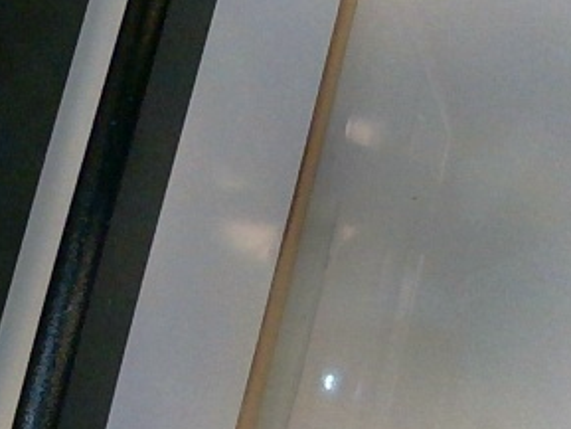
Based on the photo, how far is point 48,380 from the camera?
0.093m

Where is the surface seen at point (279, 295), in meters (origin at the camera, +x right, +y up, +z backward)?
(-0.002, -0.028, -0.271)

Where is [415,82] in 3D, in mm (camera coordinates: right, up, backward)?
(45, 46, -286)

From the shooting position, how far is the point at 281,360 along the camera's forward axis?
27.2 cm

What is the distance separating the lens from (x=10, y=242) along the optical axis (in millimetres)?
122

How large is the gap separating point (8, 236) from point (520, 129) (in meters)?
0.192

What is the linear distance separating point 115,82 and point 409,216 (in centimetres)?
18.3

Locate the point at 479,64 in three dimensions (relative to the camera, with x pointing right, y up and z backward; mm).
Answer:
(66, 51, -280)

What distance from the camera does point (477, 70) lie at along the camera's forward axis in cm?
28.0

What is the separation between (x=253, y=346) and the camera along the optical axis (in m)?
0.258

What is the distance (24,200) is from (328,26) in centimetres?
17.6

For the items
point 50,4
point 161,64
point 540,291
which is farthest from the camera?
point 540,291

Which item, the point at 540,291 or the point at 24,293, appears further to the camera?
the point at 540,291

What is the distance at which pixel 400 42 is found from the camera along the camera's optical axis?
0.293 meters

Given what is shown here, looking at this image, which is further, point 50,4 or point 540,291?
point 540,291

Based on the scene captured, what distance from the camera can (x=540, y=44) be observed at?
275 mm

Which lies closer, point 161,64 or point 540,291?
point 161,64

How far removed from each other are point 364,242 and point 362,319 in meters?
0.027

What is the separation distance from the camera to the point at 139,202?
10.3 cm

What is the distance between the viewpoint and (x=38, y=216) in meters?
0.127

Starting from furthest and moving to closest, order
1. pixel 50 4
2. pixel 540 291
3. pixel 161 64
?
pixel 540 291 → pixel 50 4 → pixel 161 64

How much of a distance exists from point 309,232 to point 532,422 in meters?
0.098
